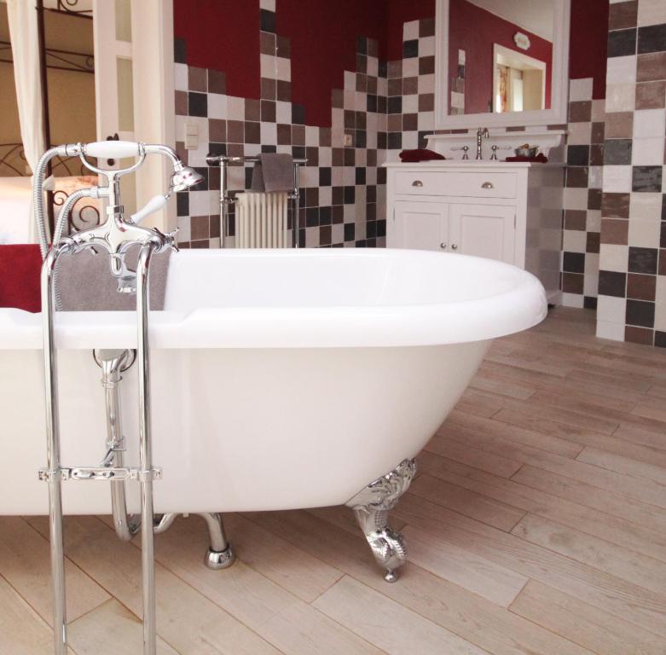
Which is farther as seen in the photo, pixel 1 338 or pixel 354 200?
pixel 354 200

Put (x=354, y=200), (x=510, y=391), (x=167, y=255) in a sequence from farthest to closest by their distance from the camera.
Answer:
(x=354, y=200) > (x=510, y=391) > (x=167, y=255)

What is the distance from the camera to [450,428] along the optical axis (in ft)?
7.92

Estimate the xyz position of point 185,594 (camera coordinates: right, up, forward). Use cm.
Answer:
(-31, -56, 148)

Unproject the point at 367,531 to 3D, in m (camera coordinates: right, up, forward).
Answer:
(0.07, -0.44, 1.54)

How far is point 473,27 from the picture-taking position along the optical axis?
441 centimetres

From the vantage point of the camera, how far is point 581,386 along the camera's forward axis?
284 centimetres

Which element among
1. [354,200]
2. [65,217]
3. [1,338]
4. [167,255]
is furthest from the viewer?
[354,200]

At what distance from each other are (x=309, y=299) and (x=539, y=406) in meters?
1.05

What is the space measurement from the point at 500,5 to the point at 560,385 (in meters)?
2.60

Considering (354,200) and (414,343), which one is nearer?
(414,343)

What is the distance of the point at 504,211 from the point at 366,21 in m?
1.76

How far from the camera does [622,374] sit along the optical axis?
2.98 metres

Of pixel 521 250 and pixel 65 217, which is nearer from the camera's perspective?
pixel 65 217

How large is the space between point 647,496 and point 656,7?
92.4 inches

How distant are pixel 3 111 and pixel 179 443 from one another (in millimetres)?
4289

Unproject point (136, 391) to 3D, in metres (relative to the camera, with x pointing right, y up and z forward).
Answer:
(-0.37, -0.12, 1.35)

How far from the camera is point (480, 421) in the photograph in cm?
247

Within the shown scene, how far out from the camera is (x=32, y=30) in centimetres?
356

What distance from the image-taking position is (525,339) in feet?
11.8

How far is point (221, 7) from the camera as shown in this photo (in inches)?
145

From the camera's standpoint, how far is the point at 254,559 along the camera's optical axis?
1.61 meters

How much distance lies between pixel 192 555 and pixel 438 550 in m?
0.57
